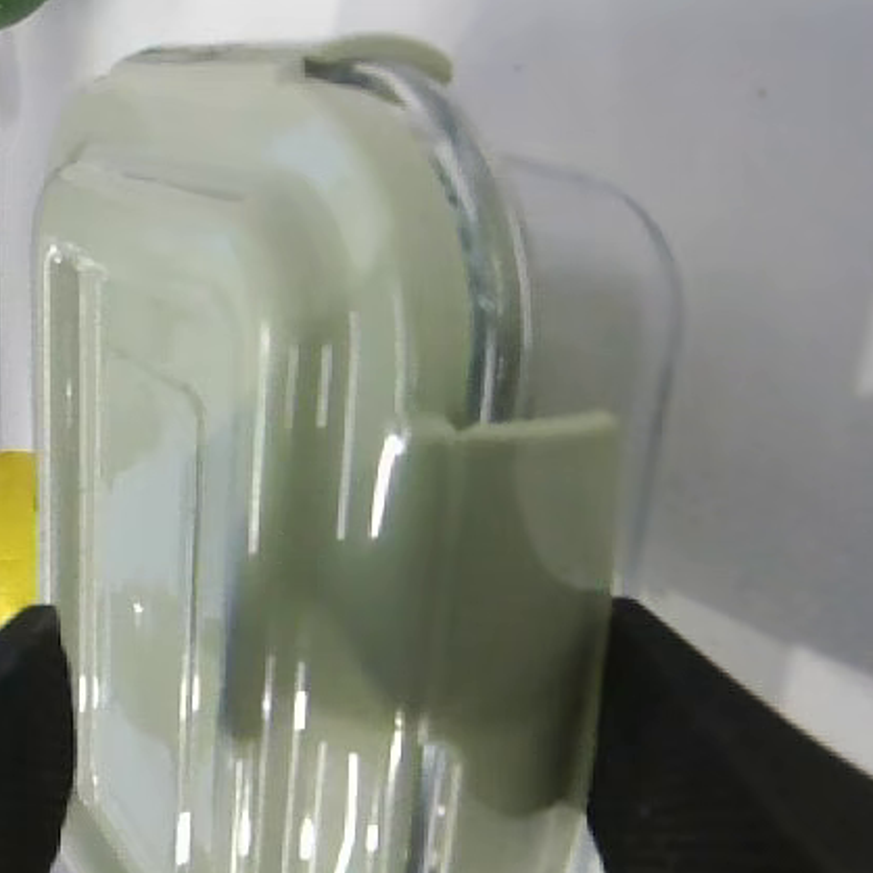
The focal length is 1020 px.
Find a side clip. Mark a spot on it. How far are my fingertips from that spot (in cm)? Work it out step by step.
Where the fingertips would meet: at (322, 673), depth ≈ 12.1 cm
Side clip: at (496, 600), depth ≈ 9.6 cm
Ahead = object depth - fingertip depth = 9.6 - 12.1 = -2.5 cm
Right of the fingertips ≈ 1.6 cm
Down from the fingertips ≈ -1.2 cm
Total distance = √(ahead² + right² + down²) = √((-2.5)² + 1.6² + (-1.2)²) = 3.2 cm
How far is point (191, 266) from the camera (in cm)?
10.8
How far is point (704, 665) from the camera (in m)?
0.10
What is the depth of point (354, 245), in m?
0.09
